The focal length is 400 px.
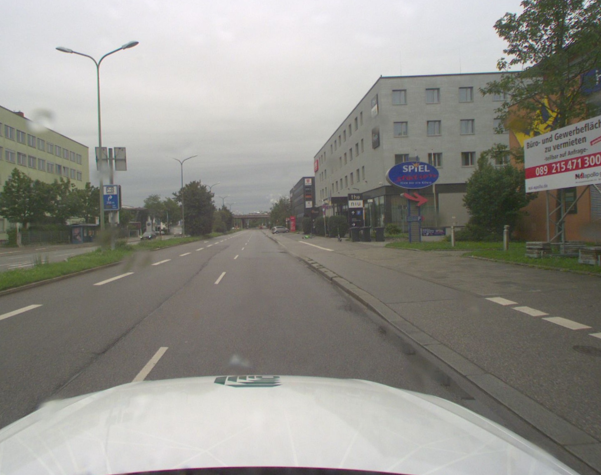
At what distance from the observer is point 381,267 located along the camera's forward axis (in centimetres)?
1297

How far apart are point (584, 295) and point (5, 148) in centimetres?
6403

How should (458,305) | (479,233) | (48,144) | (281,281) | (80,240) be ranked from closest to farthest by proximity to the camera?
(458,305) < (281,281) < (479,233) < (80,240) < (48,144)

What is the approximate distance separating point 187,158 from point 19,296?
135ft

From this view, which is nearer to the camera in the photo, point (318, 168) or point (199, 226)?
point (199, 226)

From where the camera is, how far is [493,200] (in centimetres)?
2243

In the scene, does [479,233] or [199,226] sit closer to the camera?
[479,233]

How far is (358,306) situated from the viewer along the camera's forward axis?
7823 millimetres

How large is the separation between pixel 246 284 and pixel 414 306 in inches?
189

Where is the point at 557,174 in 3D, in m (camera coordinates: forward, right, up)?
(11.44, 6.51, 1.63)

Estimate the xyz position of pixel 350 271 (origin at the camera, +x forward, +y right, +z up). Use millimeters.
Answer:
(12236, 1381, -996)

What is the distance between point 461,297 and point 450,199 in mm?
35180

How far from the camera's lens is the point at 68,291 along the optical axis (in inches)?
368

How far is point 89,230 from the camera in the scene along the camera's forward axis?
55660 mm

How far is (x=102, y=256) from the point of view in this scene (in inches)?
637

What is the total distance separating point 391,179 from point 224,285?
45.3 ft

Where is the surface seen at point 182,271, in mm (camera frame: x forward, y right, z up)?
(14031, -4319, -1206)

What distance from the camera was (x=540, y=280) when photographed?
9162 millimetres

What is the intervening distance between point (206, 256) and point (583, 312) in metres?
17.7

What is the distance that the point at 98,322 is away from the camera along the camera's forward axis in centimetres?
618

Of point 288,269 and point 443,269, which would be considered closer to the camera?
point 443,269

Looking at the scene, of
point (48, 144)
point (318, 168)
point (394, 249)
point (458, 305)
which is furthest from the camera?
point (318, 168)

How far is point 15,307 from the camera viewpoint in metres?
7.24
